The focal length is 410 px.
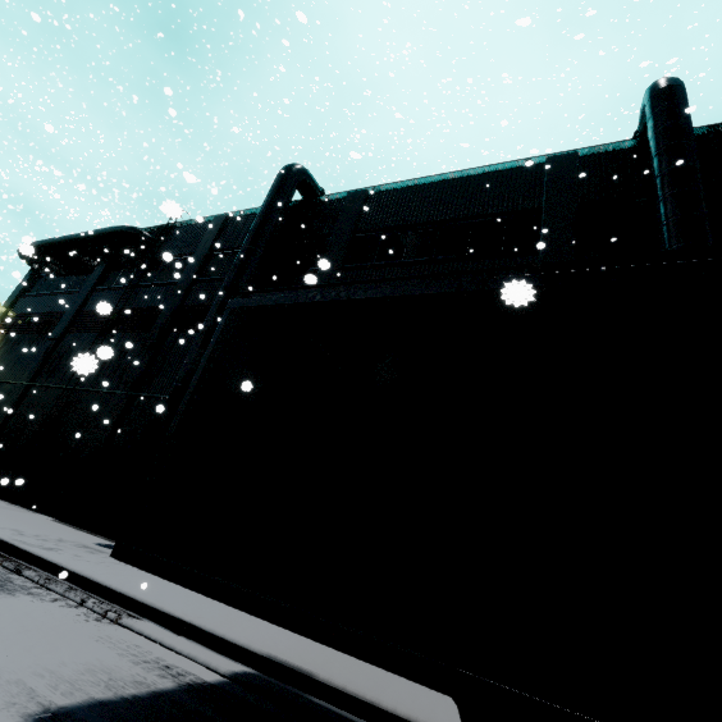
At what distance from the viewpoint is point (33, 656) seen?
4.47m

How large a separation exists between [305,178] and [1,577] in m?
16.5

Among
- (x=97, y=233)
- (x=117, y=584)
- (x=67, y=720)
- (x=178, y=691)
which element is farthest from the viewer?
(x=97, y=233)

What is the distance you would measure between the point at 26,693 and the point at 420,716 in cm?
375

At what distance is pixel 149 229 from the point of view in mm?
23934

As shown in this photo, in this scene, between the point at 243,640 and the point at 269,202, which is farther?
the point at 269,202

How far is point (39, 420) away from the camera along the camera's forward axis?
1909cm

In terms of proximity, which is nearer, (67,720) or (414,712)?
(67,720)

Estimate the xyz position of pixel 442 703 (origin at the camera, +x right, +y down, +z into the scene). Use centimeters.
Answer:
(105, 434, 536)

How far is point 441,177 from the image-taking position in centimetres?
1560

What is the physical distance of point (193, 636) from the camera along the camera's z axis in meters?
6.04

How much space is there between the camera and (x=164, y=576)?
336cm

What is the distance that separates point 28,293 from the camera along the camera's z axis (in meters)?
26.7

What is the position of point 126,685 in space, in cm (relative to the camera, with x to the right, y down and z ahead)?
(-233, 322, 431)

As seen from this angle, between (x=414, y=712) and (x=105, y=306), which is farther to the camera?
(x=414, y=712)

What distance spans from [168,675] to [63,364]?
20.4m

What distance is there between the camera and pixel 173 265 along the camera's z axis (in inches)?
836

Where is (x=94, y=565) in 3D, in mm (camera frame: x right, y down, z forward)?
(-5300, 4023, 8538)

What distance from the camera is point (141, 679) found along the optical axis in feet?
15.0

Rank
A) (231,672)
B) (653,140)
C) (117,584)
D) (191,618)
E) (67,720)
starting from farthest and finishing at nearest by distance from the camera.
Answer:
(653,140)
(117,584)
(191,618)
(231,672)
(67,720)

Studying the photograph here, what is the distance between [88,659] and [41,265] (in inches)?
1224

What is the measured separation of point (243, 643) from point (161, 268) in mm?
20078

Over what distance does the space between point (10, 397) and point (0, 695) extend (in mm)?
22192
